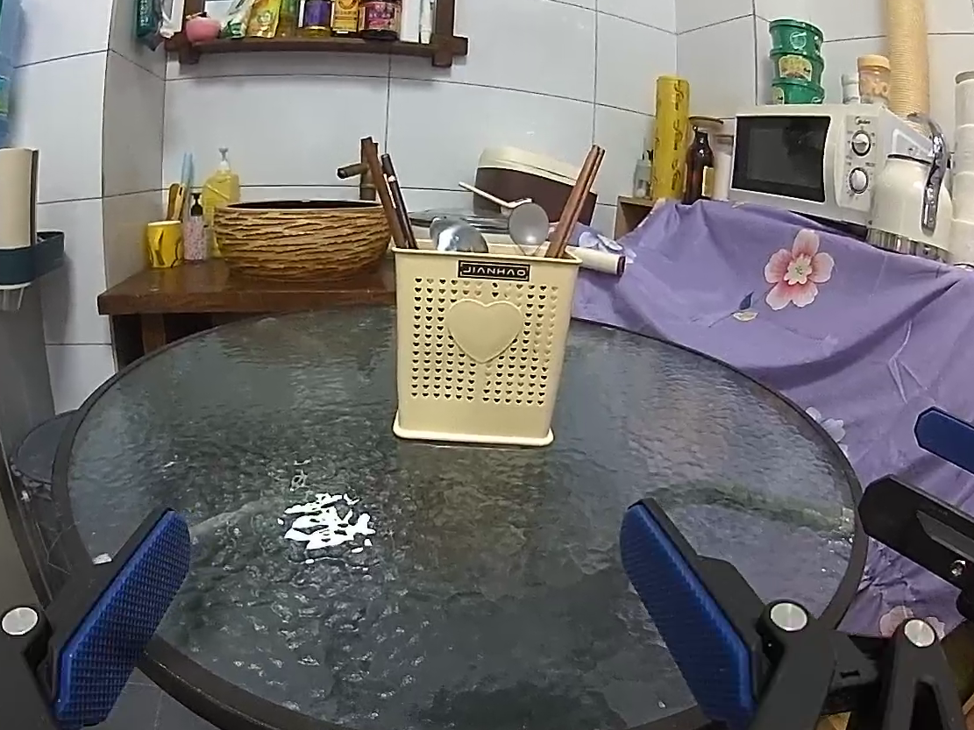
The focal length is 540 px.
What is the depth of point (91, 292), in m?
0.95
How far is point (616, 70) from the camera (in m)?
1.35
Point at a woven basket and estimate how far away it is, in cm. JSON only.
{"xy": [303, 237], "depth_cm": 96.7}
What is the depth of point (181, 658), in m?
0.21
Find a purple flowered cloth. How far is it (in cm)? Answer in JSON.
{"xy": [847, 307], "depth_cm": 66.6}
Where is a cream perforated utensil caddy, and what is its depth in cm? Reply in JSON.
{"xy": [485, 352], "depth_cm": 41.5}
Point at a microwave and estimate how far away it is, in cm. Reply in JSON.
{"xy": [812, 158], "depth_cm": 82.7}
